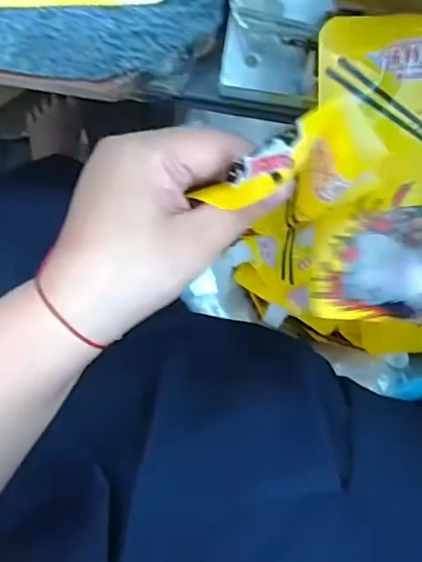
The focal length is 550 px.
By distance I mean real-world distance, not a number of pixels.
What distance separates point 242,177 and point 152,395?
7.04 inches

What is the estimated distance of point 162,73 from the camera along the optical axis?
0.373 m

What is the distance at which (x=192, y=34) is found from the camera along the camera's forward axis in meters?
0.364

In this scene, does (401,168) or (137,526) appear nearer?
(137,526)

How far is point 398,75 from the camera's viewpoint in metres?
0.309

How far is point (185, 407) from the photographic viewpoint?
371 millimetres

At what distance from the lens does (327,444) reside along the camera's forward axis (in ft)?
1.136

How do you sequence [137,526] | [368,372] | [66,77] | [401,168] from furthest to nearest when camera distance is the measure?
[368,372]
[66,77]
[401,168]
[137,526]

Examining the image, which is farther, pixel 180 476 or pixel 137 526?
pixel 180 476

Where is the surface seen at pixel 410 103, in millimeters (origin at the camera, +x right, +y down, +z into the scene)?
(116, -102, 311)

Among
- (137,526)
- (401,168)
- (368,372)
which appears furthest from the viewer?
(368,372)

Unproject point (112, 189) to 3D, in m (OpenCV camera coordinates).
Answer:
(-0.045, -0.042, 0.265)

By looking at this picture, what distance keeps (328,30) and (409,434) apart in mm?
289

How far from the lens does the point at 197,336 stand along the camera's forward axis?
44.8 centimetres

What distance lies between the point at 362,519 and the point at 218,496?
0.268 feet

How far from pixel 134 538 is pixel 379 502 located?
0.473ft

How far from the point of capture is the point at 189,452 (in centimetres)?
33.3

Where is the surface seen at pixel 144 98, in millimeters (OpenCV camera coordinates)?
(-45, -126, 395)

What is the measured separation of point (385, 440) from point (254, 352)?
0.119 meters

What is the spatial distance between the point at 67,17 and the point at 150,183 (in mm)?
178

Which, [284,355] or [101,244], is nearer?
[101,244]

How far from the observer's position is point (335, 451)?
34.3cm

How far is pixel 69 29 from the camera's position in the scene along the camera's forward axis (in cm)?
37.1
